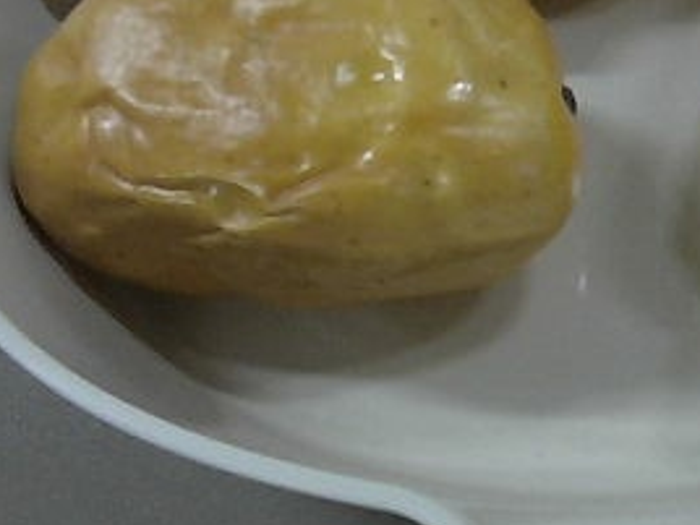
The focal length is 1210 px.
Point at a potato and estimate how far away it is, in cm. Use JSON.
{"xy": [278, 113], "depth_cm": 18.0}
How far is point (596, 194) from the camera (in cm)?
22.0
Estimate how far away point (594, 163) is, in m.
0.221
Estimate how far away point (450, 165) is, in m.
0.182
